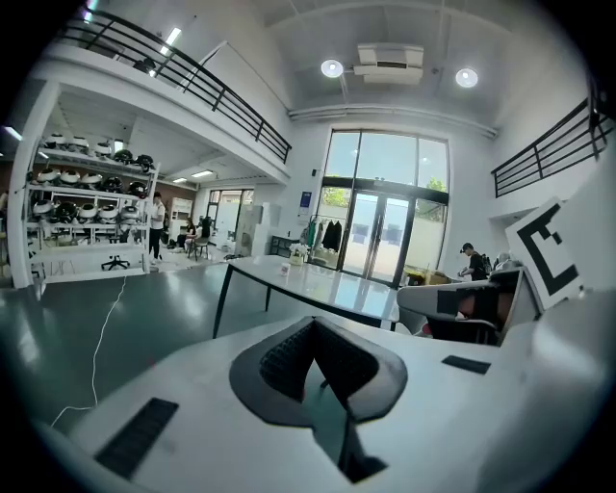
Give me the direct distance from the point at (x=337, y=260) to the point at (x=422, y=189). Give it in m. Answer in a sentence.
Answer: Measured in 3D, the distance from the point at (x=337, y=260) to the point at (x=422, y=189) is 2.94 meters.
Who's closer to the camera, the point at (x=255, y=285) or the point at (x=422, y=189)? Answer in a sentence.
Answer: In the depth comparison of the point at (x=255, y=285) and the point at (x=422, y=189), the closer one is the point at (x=255, y=285).
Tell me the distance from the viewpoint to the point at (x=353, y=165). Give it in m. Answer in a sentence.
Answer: The distance from the camera to the point at (x=353, y=165) is 3.74 meters.
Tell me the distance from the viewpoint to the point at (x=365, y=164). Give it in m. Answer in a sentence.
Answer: From the viewpoint of this photo, the point at (x=365, y=164) is 3.61 meters away.
